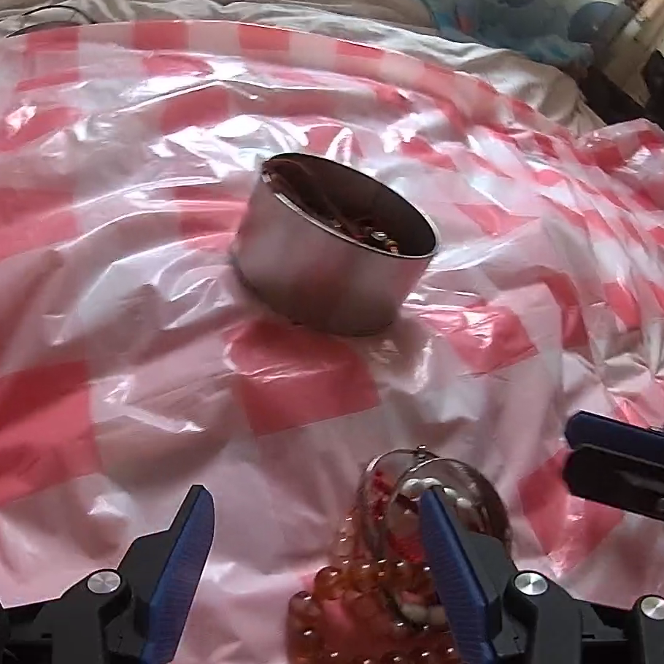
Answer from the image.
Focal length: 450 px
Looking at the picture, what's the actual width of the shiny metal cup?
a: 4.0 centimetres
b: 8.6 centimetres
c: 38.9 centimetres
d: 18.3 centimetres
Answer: b
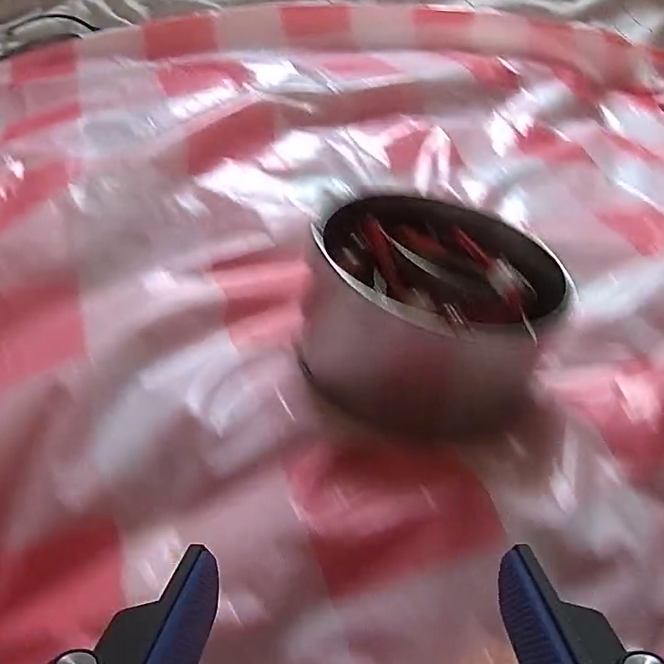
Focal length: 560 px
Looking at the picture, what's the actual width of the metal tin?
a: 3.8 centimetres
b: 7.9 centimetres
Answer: b
